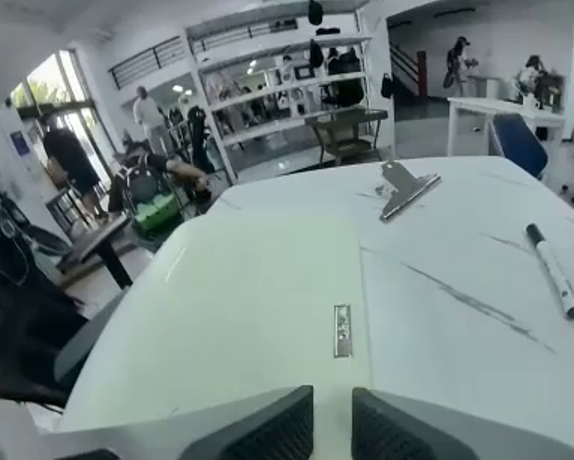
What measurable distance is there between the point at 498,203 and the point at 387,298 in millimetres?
270

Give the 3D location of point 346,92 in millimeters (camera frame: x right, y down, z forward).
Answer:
(827, -2162, 3307)

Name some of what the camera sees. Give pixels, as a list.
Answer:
- closed folder (230, 292)

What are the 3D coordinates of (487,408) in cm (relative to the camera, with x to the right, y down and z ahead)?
(13.2, 11.6, 8.4)

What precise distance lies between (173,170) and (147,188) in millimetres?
237

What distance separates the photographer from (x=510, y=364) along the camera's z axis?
0.325 feet

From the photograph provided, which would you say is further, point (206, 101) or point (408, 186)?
point (206, 101)

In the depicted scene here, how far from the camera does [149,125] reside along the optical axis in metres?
4.257

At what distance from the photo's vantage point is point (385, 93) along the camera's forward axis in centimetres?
229.7

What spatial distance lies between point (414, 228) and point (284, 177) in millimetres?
364

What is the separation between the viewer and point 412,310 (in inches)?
6.87

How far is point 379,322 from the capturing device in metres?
0.175

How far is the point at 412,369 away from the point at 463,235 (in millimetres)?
194

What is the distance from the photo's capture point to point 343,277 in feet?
0.749

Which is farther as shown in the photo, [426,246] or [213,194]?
[213,194]

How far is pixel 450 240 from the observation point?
23.5cm

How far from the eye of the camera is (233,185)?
2.610 metres

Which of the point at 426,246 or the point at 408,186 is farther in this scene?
the point at 408,186
